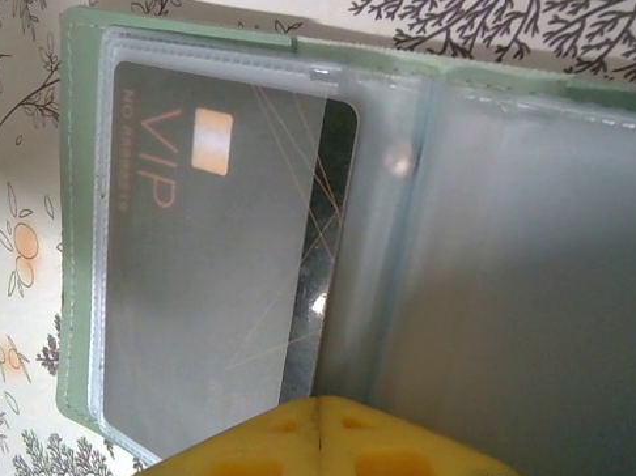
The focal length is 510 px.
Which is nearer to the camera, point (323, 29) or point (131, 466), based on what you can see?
point (323, 29)

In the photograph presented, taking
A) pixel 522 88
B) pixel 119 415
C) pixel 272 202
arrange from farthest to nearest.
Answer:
pixel 119 415 → pixel 272 202 → pixel 522 88

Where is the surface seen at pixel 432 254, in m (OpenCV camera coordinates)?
(0.019, 0.003, 0.083)

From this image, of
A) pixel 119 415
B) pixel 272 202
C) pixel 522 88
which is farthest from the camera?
pixel 119 415

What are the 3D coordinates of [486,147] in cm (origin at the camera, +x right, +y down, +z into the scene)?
(2.5, -1.3, 7.5)

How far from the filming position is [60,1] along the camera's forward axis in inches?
4.87

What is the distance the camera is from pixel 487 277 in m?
0.079

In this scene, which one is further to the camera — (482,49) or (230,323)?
(230,323)

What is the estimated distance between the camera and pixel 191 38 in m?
0.101

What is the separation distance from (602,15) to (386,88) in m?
0.031

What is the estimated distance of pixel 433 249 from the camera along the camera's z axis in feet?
0.271

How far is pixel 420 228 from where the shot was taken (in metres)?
0.083

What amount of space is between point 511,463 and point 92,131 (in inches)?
4.37

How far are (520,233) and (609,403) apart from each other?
0.027 m

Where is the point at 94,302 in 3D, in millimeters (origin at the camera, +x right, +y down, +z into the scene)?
(-56, 16, 128)

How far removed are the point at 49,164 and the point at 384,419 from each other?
112 mm

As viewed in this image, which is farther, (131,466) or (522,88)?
(131,466)

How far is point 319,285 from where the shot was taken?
9.3 centimetres

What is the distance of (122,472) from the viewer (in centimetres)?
14.2

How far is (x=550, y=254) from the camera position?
0.073m

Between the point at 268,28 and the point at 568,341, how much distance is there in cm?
7.3

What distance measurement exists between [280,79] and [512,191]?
0.144 ft

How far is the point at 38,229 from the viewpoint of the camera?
145 mm
